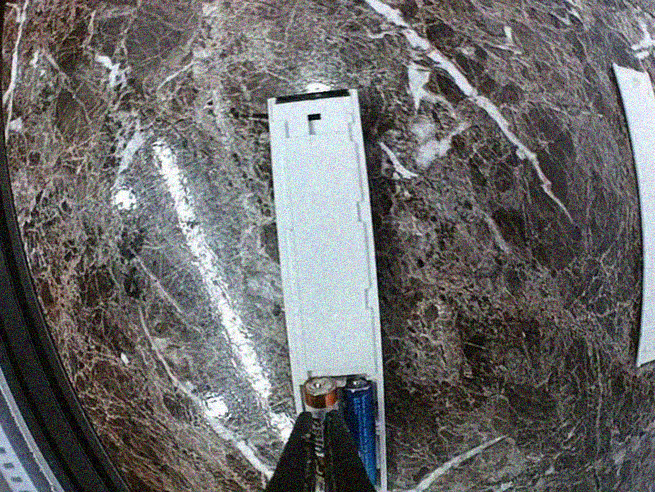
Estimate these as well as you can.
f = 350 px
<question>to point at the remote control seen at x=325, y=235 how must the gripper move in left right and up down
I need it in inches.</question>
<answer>right by 0.1 in and up by 1.8 in</answer>
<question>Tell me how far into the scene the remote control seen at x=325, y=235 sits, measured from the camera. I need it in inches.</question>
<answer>about 4.1 in</answer>
